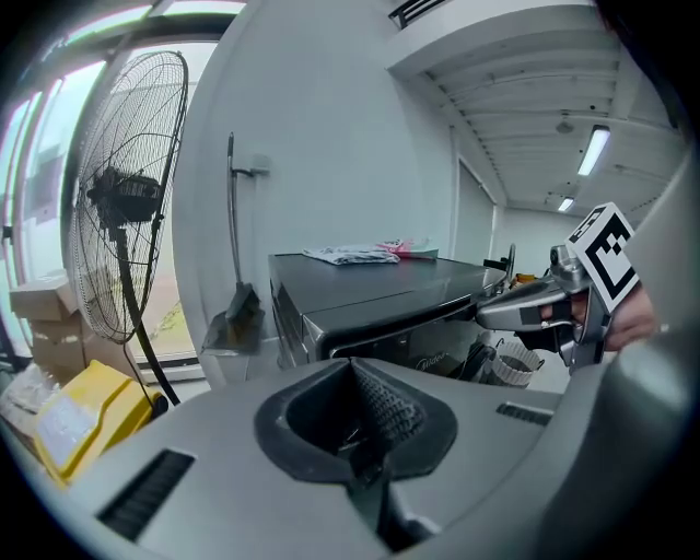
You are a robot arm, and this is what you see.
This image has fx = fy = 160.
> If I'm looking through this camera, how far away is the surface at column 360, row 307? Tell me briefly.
16 cm or so.
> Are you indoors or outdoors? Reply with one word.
Indoors
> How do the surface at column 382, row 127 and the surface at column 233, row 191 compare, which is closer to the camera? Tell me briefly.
The surface at column 233, row 191 is nearer.
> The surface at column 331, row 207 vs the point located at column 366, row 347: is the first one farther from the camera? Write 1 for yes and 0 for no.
1
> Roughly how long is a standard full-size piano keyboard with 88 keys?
About 1.2 metres
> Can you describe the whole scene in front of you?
A dark, box-shaped appliance stands against a white wall, with some folded plastic or cloth items on top. To the left are a big fan, a yellow bin, cardboard boxes and a long-handled dustpan, while on the right a hand holds a gripper with a black-and-white marker on it. My own grey gripper fills the bottom of the view.
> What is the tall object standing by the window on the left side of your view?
A standing fan
